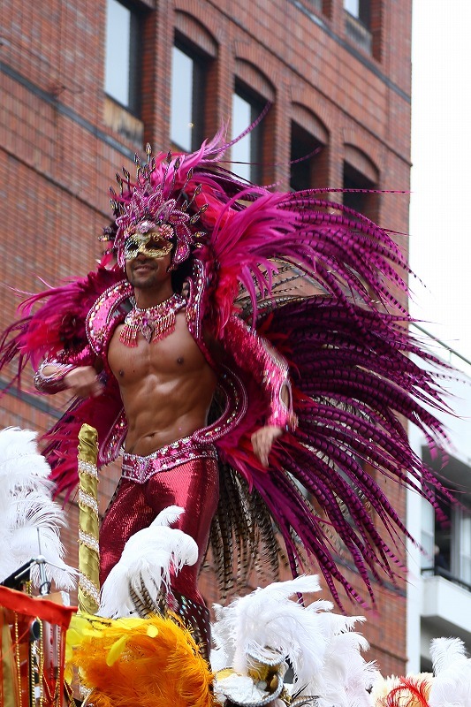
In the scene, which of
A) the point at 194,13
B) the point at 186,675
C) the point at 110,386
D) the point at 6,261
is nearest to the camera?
the point at 186,675

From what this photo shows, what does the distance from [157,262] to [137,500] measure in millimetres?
1084

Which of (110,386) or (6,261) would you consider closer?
(110,386)

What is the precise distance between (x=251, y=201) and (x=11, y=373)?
13514 mm

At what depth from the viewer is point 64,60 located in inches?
1254

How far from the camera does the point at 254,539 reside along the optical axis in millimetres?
15040

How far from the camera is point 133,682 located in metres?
12.4

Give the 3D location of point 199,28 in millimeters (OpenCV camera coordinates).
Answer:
(-409, -3669, 35888)

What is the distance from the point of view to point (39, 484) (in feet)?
43.8

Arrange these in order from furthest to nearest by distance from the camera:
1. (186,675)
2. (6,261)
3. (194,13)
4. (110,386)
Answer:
1. (194,13)
2. (6,261)
3. (110,386)
4. (186,675)

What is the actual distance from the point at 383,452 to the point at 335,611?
17.7 metres

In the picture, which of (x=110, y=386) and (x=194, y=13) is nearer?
(x=110, y=386)

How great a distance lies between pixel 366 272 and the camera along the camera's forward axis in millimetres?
14658

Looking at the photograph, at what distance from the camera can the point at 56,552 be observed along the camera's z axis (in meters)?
12.9

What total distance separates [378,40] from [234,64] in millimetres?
5683

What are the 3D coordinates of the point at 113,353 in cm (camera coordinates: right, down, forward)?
(-56, 0, 1451)

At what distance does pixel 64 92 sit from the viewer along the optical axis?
3165 centimetres

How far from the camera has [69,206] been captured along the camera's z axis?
102ft

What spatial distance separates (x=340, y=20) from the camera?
4061cm

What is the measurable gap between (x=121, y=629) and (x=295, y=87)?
26429 millimetres

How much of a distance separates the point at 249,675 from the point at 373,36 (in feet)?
96.3

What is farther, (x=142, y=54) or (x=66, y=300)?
(x=142, y=54)

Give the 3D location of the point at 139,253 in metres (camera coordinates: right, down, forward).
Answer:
(-0.44, -0.45, 14.38)
